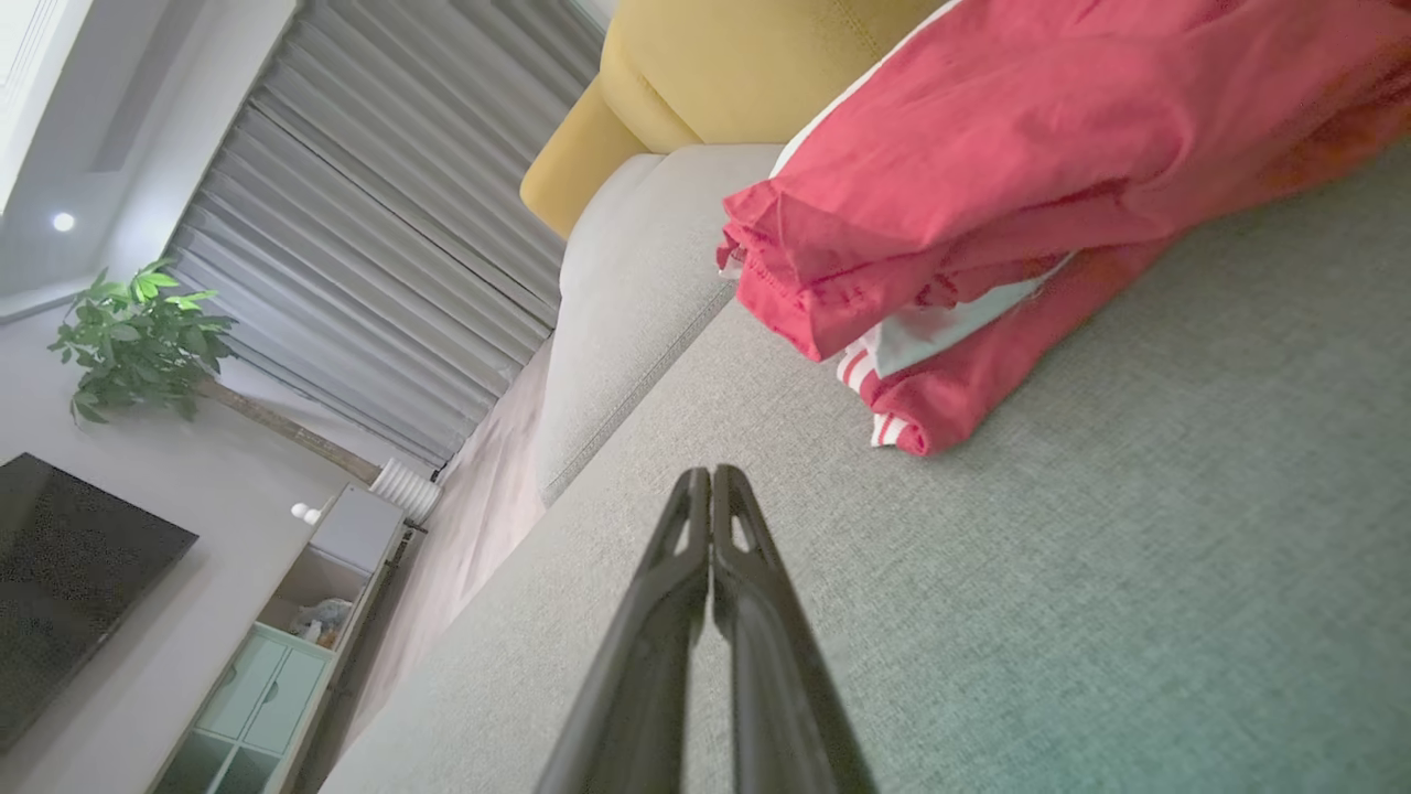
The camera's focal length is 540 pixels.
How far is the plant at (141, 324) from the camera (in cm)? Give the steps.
Real size ≈ 64.4 cm
Edges: (139, 271), (144, 401)
Apparent size = sqrt((144 - 139)^2 + (401 - 271)^2) = 130 px
Depth = focal length * real size / apparent size = 540 * 64.4 / 130 = 267.5 cm
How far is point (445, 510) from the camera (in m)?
2.96
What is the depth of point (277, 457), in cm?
302.3
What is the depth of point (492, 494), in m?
2.31
